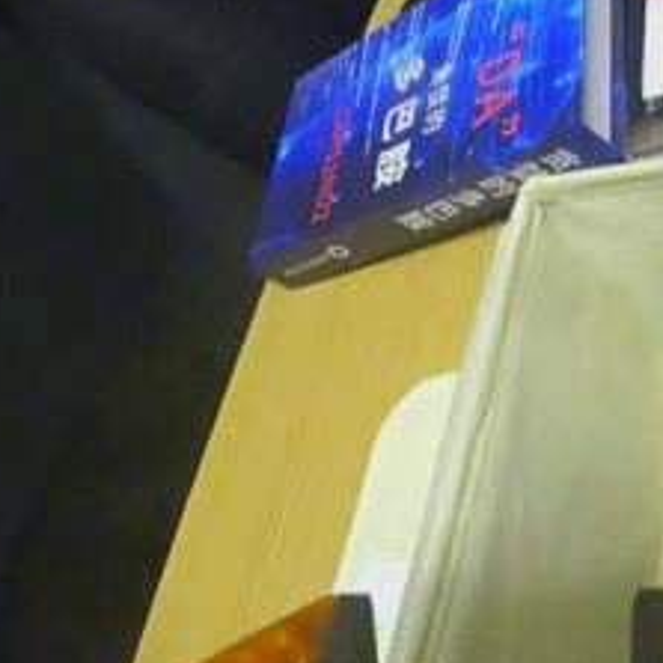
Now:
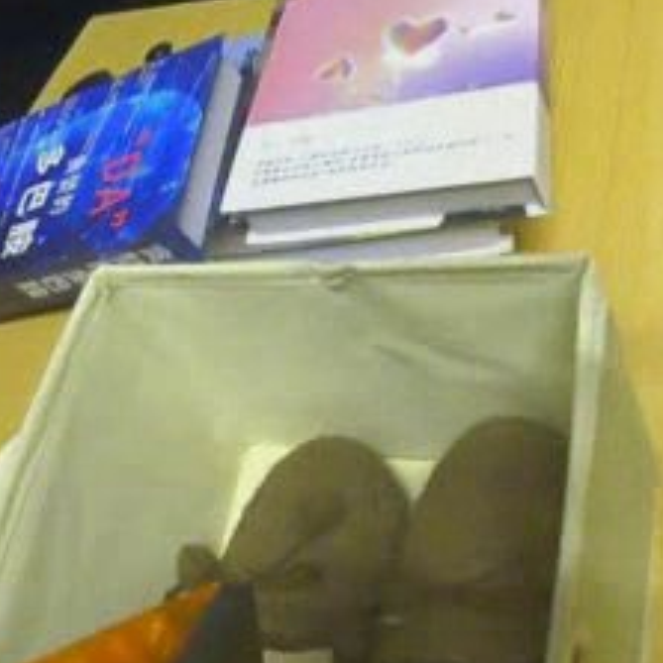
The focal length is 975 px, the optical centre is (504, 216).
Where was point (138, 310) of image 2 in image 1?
[576, 224]
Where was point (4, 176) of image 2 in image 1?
[358, 102]
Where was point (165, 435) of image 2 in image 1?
[622, 369]
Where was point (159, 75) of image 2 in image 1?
out of view
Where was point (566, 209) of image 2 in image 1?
out of view
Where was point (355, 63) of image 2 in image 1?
out of view
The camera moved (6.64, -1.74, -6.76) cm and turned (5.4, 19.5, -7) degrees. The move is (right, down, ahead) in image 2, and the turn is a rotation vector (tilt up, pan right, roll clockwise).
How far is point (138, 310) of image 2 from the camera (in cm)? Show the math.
Same point in image 1: (576, 224)
Lens distortion: too large to triangulate
Depth ≈ 36.0 cm
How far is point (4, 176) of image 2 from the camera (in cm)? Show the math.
Same point in image 1: (358, 102)
Lens distortion: too large to triangulate
Depth ≈ 63.4 cm
